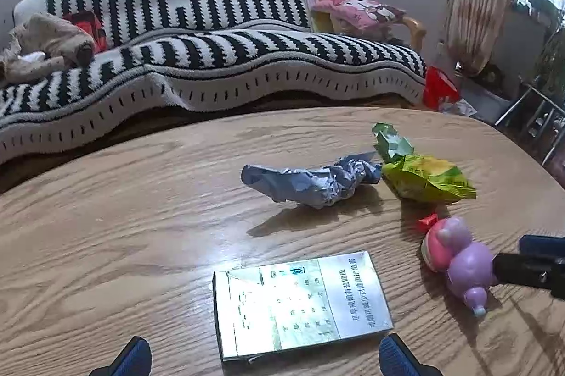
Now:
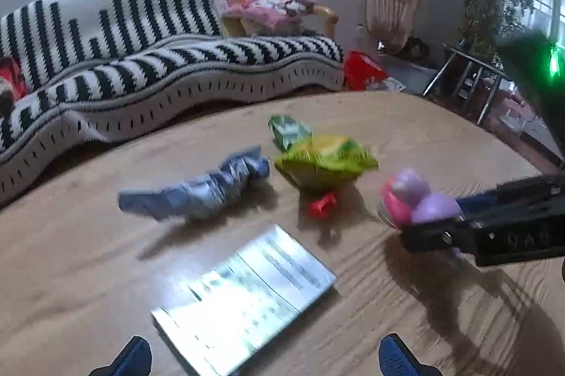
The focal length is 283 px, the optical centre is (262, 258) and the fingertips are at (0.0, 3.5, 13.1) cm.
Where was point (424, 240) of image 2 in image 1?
[522, 274]
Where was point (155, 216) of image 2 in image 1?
[274, 196]
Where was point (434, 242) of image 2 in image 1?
[529, 279]
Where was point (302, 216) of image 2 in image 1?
[403, 226]
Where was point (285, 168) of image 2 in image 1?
[392, 177]
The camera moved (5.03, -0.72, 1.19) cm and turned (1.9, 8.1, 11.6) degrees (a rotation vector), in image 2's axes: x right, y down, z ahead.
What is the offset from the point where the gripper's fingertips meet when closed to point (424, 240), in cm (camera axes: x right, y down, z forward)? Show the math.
Same point in image 1: (522, 274)
Lens distortion: too large to triangulate
Depth ≈ 15.1 cm
Right of the camera ≈ 9.9 cm
Down from the camera ≈ -1.1 cm
Offset = (right, down, depth) − fingertips = (9.9, -1.1, 15.1) − (0.0, 3.5, 13.1) = (9.9, -4.6, 2.0) cm
Would closing now pinch that exact spot? no
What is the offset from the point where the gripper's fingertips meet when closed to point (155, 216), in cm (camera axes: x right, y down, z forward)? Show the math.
Same point in image 1: (274, 196)
Lens distortion: too large to triangulate
Depth ≈ 19.5 cm
Right of the camera ≈ -7.8 cm
Down from the camera ≈ -3.1 cm
Offset = (right, down, depth) − fingertips = (-7.8, -3.1, 19.5) − (0.0, 3.5, 13.1) = (-7.8, -6.6, 6.4) cm
Would closing now pinch that exact spot? no
